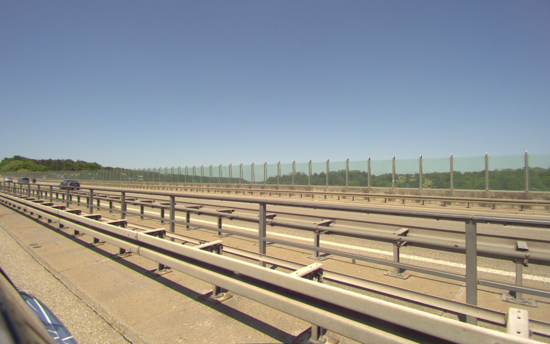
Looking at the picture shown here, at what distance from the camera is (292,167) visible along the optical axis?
29.4 meters

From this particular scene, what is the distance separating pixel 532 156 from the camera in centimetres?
1739

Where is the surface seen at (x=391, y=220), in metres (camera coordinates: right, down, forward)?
(5.09, 2.01, 12.03)

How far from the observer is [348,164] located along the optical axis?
25.3 metres

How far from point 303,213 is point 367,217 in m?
3.07

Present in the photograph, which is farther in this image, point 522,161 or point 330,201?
point 330,201

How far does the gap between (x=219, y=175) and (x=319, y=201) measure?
1646 cm

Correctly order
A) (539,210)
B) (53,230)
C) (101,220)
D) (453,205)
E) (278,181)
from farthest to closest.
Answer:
(278,181) → (453,205) → (539,210) → (101,220) → (53,230)

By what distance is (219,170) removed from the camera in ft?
122

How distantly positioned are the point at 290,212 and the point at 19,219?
10.9 meters

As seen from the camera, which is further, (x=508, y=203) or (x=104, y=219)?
(x=508, y=203)

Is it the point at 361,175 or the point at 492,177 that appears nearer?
the point at 492,177

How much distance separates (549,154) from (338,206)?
41.9 feet

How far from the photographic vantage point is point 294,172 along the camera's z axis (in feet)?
96.9

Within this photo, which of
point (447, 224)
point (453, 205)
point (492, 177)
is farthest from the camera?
point (453, 205)

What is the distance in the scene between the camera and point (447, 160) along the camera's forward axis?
2030 centimetres

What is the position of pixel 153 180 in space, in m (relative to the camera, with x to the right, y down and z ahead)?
(-20.13, 1.53, 49.32)

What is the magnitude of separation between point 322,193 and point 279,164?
6.24 metres

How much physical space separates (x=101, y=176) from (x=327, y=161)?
196 ft

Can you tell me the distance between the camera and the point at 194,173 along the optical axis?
4145cm

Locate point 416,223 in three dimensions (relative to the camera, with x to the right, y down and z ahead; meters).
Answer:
(5.75, 1.99, 11.28)

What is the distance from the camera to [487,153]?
18898 mm

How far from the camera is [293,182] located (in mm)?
29301
